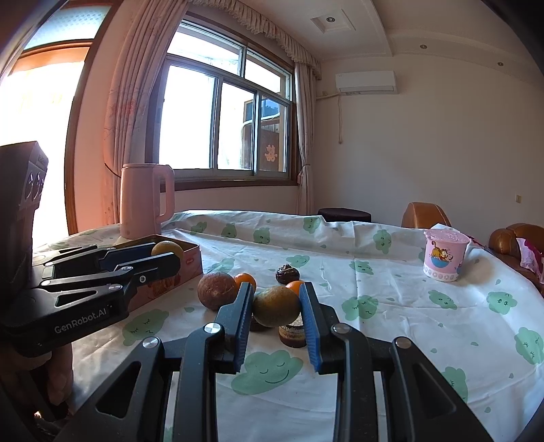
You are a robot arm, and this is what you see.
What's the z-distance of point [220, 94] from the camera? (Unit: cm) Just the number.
146.2

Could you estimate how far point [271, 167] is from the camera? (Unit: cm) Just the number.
229.4

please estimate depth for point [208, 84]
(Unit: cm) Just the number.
137.9

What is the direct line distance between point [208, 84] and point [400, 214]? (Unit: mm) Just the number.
2418

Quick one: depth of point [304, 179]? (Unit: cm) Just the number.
243.2

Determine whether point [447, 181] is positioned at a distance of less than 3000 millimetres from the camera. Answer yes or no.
yes

